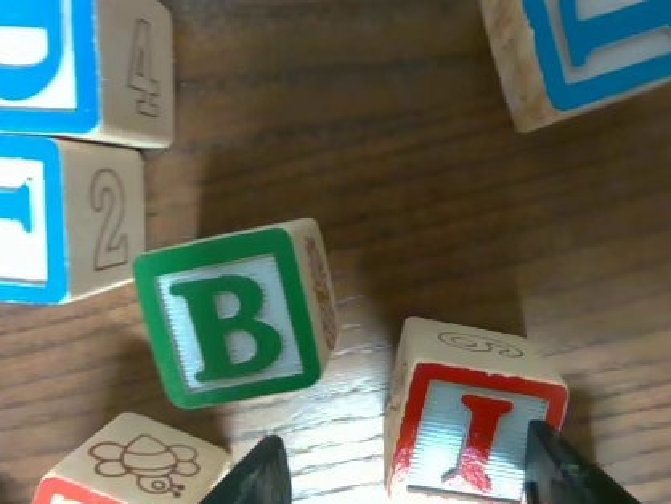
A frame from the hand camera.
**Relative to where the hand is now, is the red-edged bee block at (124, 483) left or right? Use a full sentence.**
In this image, the red-edged bee block at (124, 483) sits on the gripper's left.

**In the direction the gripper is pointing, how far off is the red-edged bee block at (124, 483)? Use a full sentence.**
Moving straight along its axis, the tool tip reaches the level of the red-edged bee block at (124, 483) after 8 mm.

